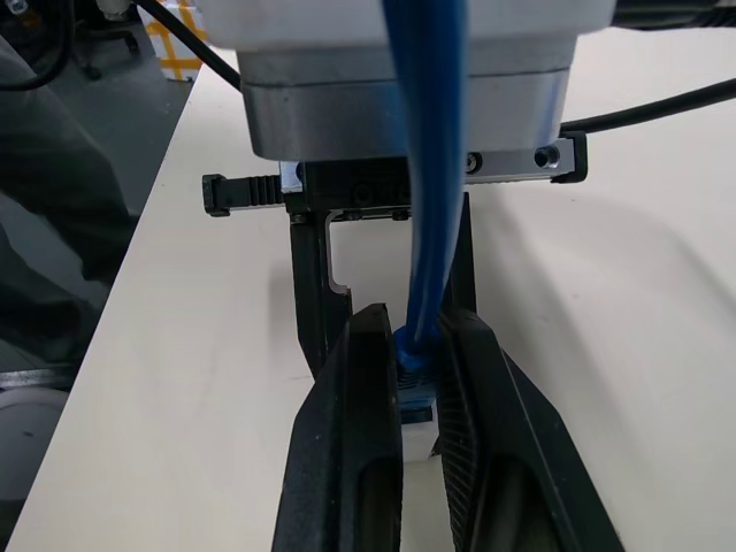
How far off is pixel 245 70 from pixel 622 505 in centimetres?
13.4

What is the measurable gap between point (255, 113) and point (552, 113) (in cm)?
4.5

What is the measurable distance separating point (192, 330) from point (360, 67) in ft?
0.431

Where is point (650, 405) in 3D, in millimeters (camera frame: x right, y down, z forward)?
(87, 38, 136)

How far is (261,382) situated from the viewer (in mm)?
151

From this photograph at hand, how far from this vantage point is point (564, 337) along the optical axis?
0.506ft

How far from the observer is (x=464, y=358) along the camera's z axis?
0.237 feet

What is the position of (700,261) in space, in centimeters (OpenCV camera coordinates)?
(12.6, -0.6, 16.8)

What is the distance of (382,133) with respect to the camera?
7.0cm

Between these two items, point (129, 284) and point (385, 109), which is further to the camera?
point (129, 284)

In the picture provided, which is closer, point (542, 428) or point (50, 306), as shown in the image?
point (542, 428)

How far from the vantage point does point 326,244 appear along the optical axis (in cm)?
12.2

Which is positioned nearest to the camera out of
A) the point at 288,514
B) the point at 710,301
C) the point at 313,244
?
the point at 288,514

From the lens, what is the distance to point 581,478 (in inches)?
2.28

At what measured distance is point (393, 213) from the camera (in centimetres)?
12.2

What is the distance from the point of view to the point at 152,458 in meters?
0.138

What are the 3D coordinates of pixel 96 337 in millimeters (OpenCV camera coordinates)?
(-101, 22, 171)

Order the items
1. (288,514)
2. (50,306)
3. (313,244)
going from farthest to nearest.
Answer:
(50,306) > (313,244) > (288,514)

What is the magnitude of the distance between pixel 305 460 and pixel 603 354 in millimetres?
123

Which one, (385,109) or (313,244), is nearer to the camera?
(385,109)

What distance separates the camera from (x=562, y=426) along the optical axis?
6.4cm

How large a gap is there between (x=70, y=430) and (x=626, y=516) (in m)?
0.167
